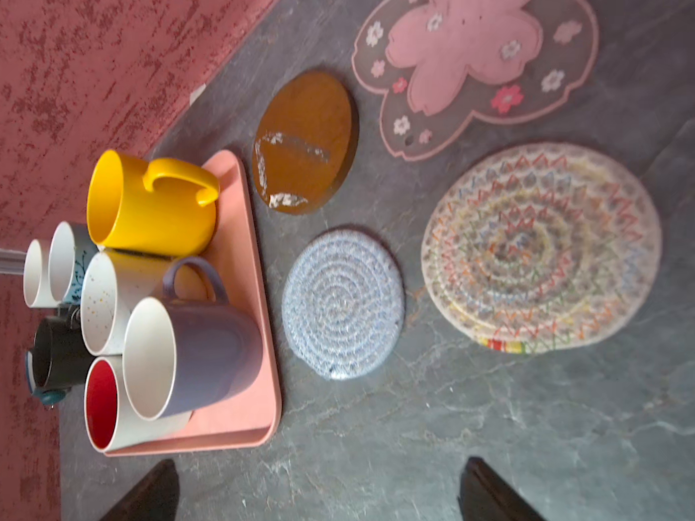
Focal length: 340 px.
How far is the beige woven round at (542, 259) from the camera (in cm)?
16.8
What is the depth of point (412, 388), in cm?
21.9
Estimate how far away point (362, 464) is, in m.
0.238
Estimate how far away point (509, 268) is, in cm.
18.4
